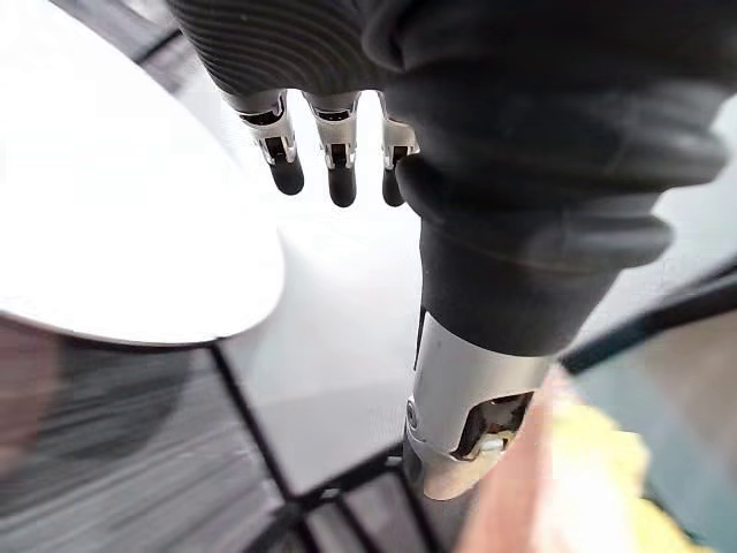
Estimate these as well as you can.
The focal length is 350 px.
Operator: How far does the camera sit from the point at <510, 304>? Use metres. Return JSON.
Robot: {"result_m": 0.073}
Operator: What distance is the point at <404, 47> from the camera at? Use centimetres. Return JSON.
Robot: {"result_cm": 5.8}
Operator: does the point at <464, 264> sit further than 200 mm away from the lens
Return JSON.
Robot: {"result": false}
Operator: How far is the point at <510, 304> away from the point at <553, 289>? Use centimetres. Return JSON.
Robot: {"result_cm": 0.9}
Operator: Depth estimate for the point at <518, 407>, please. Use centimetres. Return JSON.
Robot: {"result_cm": 9.3}
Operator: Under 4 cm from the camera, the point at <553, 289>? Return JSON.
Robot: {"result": false}
